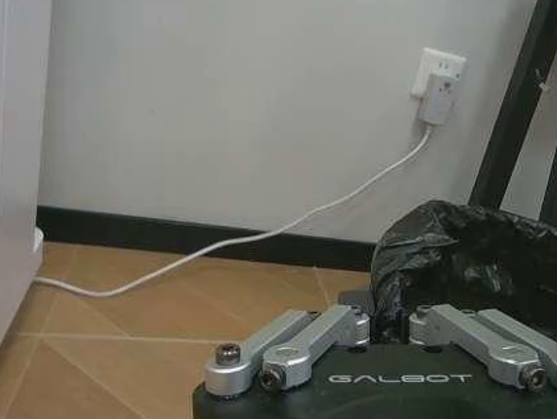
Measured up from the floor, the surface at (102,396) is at 0 cm.
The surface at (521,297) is 35 cm above the floor.
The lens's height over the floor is 47 cm.
